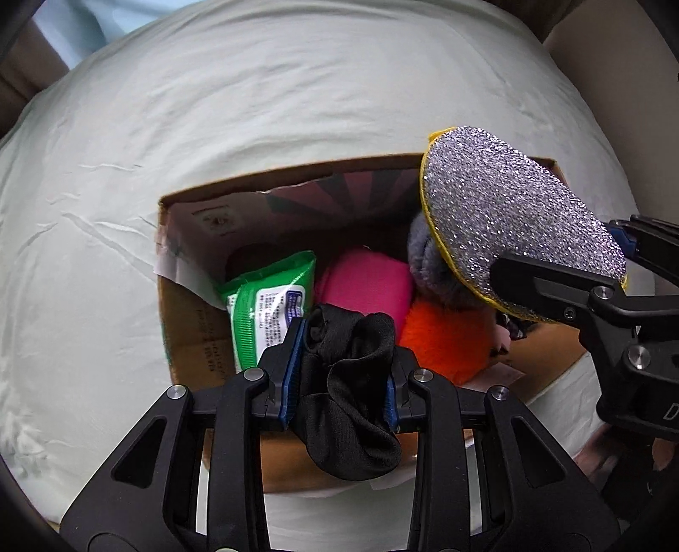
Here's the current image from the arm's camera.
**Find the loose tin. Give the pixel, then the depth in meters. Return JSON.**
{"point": null, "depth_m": null}

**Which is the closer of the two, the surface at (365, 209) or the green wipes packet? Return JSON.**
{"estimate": "green wipes packet"}

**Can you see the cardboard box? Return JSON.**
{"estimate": true}

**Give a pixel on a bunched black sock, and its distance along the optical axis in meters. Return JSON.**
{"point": [346, 382], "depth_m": 0.09}

